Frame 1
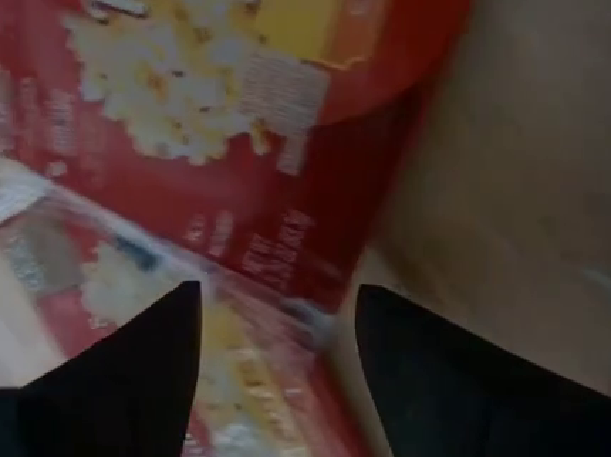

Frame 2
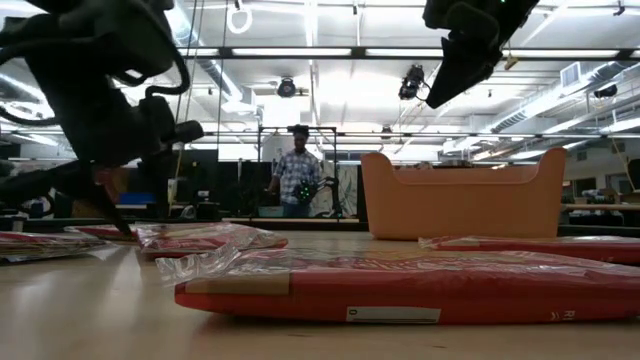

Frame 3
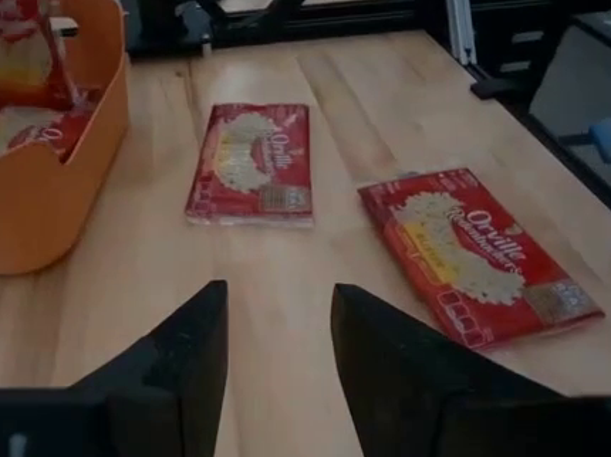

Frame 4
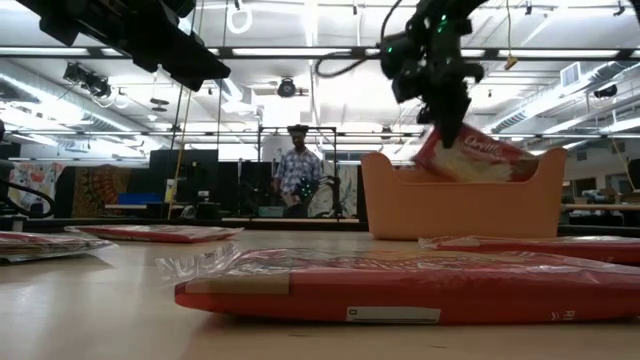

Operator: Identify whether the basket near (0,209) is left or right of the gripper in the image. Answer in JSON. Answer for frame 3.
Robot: {"answer": "left"}
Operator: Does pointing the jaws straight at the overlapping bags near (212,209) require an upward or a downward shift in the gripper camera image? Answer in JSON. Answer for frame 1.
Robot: {"answer": "up"}
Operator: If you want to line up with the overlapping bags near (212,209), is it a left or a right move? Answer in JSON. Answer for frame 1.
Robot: {"answer": "left"}
